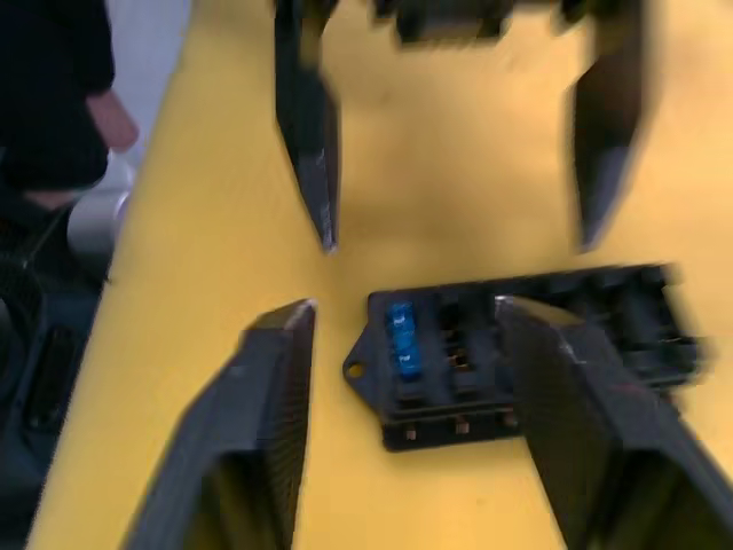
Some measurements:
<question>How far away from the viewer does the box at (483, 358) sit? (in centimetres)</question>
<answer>Around 13.1 centimetres.</answer>
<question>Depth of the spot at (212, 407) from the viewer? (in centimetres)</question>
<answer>About 6.2 centimetres from the camera.</answer>
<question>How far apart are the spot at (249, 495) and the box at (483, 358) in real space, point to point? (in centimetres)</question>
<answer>About 8.6 centimetres.</answer>
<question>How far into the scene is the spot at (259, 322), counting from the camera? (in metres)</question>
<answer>That's 0.079 metres.</answer>
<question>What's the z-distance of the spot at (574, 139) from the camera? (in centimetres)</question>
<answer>Depth: 13.8 centimetres.</answer>
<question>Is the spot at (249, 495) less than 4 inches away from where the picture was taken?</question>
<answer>yep</answer>
